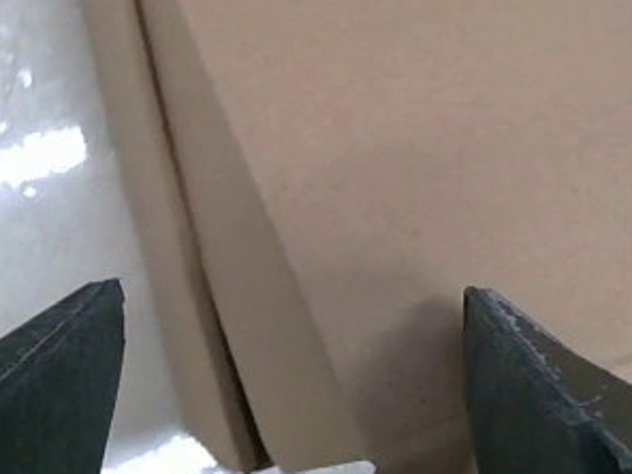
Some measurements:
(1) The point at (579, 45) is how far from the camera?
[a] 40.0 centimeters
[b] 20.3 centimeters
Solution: b
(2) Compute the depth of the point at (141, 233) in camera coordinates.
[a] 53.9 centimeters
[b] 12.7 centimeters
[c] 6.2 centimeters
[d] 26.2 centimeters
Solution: d
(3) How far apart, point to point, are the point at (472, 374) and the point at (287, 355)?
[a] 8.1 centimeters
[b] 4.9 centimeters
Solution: b
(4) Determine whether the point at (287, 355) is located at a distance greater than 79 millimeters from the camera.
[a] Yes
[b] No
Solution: a
